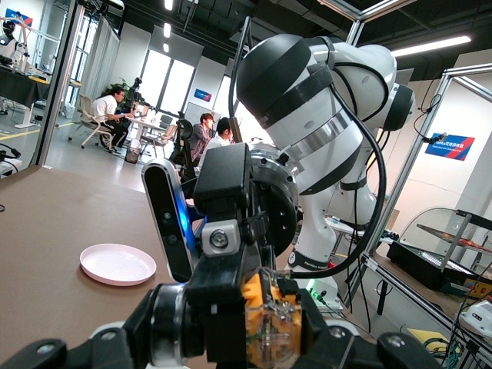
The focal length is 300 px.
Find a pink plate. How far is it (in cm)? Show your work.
Position in the image: (115, 264)
Endpoints: (81, 264), (155, 264)
Span in the image = 155 - 81 = 74 px
Physical span ≈ 18.0 cm
Depth = focal length · physical span / span in the image = 300 · 18.0 / 74 = 73.0 cm
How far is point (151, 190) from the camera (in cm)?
18.3
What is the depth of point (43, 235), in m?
0.790
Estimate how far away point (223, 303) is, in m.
0.119
